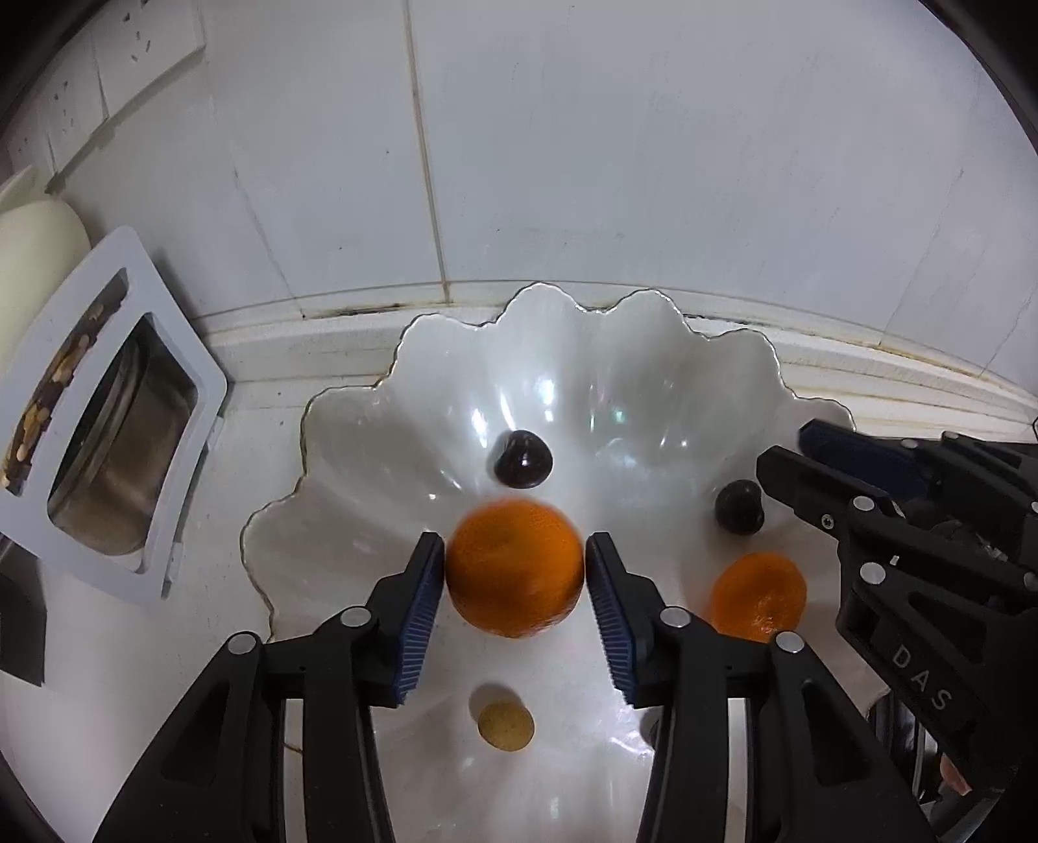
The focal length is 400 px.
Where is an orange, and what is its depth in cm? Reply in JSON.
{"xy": [516, 568], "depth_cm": 10.2}
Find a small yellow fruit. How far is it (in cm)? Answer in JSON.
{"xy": [506, 727], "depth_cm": 12.9}
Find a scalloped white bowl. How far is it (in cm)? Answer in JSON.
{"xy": [364, 454], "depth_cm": 16.8}
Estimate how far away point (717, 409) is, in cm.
20.3
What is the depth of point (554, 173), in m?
0.161
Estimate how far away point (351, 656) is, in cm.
6.5
